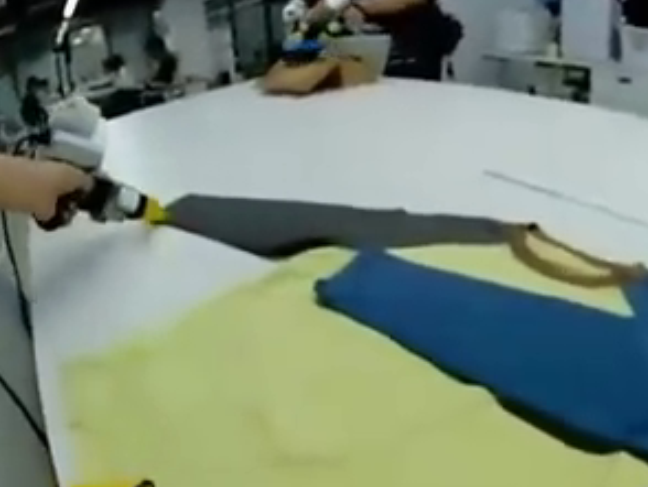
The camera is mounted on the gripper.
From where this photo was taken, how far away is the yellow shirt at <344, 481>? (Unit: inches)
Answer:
8.6 in
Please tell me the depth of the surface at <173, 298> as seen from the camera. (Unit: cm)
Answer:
41.0 cm
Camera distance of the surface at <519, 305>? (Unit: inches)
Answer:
12.7 in
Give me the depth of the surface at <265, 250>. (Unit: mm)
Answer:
466 mm
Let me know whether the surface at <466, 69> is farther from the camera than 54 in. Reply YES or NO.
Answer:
YES
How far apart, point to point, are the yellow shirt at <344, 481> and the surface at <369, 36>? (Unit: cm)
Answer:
161.5 cm
